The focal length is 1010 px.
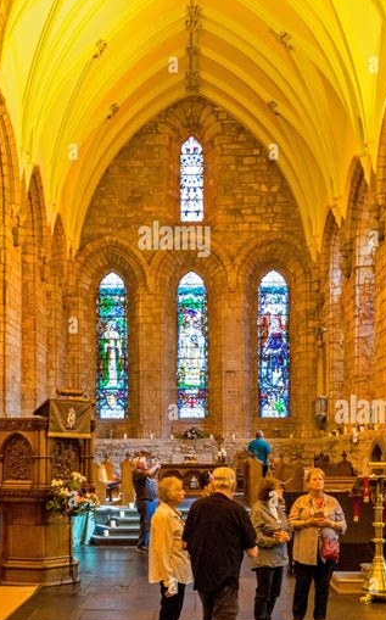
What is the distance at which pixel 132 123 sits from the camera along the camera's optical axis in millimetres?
27949

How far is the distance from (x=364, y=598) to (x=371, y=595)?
10 centimetres

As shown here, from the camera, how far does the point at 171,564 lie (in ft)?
23.3

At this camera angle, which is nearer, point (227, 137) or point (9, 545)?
point (9, 545)

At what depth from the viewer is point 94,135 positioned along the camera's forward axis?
26.5 metres

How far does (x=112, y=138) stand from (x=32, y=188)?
5217mm

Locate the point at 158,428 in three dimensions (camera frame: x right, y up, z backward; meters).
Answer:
(-0.92, -3.19, -27.60)

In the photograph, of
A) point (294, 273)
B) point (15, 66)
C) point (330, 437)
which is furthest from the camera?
point (294, 273)

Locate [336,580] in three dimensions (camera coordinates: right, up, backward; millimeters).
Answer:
(1578, -2968, -11304)

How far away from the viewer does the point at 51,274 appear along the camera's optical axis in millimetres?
26529

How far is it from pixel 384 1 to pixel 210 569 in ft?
41.3

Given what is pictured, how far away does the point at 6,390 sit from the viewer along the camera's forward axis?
63.7 ft

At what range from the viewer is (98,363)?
28489mm

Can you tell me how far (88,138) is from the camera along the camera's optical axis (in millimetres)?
26112

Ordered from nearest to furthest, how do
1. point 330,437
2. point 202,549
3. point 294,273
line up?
point 202,549, point 330,437, point 294,273

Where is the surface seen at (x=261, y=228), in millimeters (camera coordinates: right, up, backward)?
(1888, 2260, -28051)

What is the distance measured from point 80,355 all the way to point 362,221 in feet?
30.2

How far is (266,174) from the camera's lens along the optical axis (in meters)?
28.2

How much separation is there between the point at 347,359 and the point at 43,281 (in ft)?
24.6

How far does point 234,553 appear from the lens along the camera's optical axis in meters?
6.42

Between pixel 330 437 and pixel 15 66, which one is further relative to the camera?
pixel 330 437

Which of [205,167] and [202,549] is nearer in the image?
[202,549]

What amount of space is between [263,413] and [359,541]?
15103 millimetres
